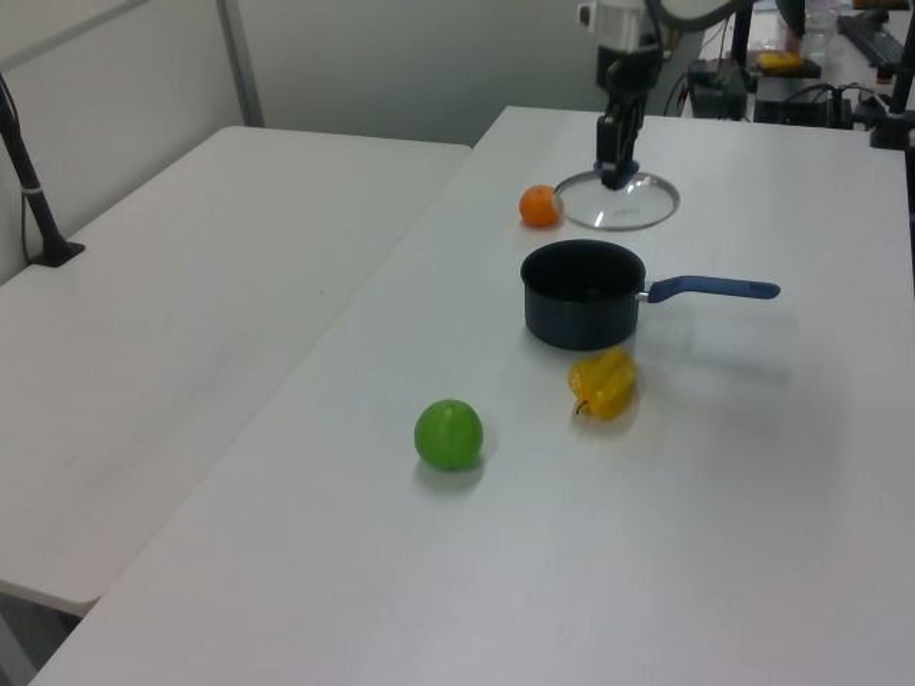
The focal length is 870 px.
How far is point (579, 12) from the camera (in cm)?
108.7
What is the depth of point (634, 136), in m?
1.144
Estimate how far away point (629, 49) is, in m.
1.011
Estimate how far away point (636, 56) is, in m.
1.033
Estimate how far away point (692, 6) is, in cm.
86.9
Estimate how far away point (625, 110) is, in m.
1.067
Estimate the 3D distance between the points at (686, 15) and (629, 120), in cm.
21.0
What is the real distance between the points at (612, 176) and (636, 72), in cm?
13.6
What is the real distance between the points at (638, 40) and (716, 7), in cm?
14.6
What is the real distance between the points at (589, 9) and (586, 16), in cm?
1.4
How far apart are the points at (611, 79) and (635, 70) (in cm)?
3.1
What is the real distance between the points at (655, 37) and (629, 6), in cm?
5.0
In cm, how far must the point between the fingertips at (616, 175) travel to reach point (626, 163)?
2.9
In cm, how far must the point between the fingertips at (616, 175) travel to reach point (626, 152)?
3.5
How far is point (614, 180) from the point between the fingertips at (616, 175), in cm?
3.8
